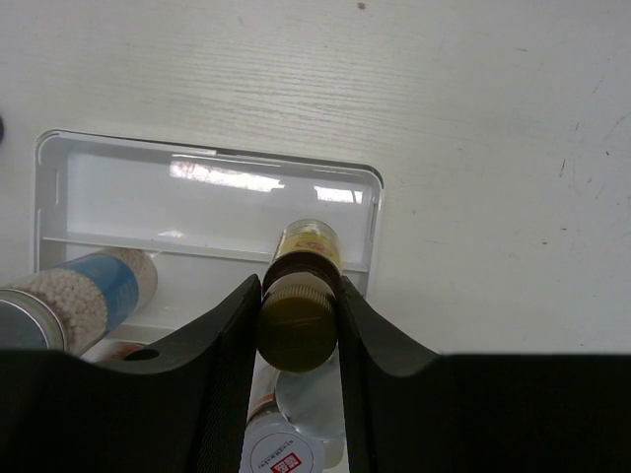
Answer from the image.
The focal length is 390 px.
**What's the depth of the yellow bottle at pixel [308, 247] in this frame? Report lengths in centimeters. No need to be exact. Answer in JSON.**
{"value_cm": 17}

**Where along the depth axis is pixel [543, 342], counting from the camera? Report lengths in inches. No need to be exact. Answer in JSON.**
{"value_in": 15}

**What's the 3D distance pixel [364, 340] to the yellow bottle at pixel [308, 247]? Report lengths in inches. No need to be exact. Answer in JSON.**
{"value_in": 3}

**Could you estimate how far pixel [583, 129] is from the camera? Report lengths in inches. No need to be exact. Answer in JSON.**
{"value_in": 14}

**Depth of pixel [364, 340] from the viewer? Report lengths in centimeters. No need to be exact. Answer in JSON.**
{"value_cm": 9}

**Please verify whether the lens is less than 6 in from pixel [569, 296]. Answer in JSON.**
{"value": false}

